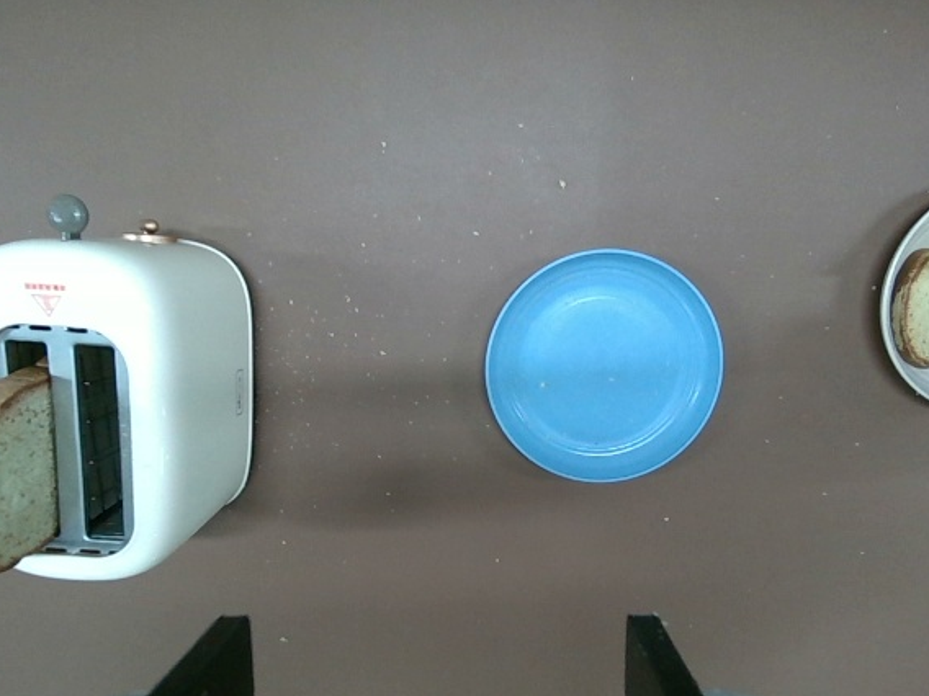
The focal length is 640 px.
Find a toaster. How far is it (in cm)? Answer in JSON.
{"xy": [136, 317], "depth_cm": 38.1}
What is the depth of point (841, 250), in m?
0.537
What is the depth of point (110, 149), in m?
0.510
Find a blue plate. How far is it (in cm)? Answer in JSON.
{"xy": [604, 350], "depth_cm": 54.3}
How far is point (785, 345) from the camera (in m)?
0.553
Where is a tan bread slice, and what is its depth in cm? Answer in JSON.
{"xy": [5, 476], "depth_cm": 35.7}
